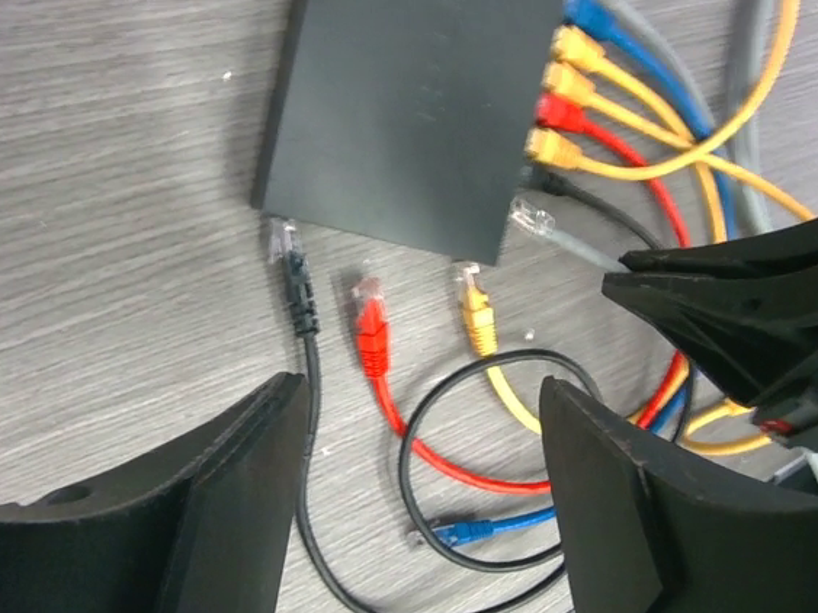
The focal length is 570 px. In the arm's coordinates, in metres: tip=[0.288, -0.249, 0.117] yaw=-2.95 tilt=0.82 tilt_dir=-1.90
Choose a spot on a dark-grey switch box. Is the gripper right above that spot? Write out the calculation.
Dark-grey switch box: pixel (413, 63)
Going straight down, the gripper lands at: (321, 325)
Gap right in the picture ~ 0.031 m
Gap up in the picture ~ 0.097 m
Picture right, in the arm's axes = (cos(yaw), sin(yaw)) = (cos(-2.95), sin(-2.95)) = (-0.982, -0.190)
Picture up, in the arm's axes = (-sin(yaw), cos(yaw)) = (0.190, -0.982)
Move = gap right * picture right + gap up * picture up = 0.031 * (-0.982, -0.190) + 0.097 * (0.190, -0.982) = (-0.012, -0.101) m
Target = tip + move = (0.288, -0.249) + (-0.012, -0.101) = (0.276, -0.350) m
Length of the move = sqrt((-0.012)**2 + (-0.101)**2) = 0.102 m
Lined up (within 0.02 m)? 0.102 >= 0.02, so no
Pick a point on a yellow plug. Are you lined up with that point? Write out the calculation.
Yellow plug: pixel (574, 48)
Going straight down, the gripper lands at: (321, 325)
Gap right in the picture ~ 0.112 m
Gap up in the picture ~ 0.113 m
Picture right, in the arm's axes = (cos(yaw), sin(yaw)) = (cos(-2.95), sin(-2.95)) = (-0.982, -0.190)
Picture up, in the arm's axes = (-sin(yaw), cos(yaw)) = (0.190, -0.982)
Move = gap right * picture right + gap up * picture up = 0.112 * (-0.982, -0.190) + 0.113 * (0.190, -0.982) = (-0.089, -0.132) m
Target = tip + move = (0.288, -0.249) + (-0.089, -0.132) = (0.199, -0.381) m
Length of the move = sqrt((-0.089)**2 + (-0.132)**2) = 0.159 m
Lined up (within 0.02 m)? 0.159 >= 0.02, so no
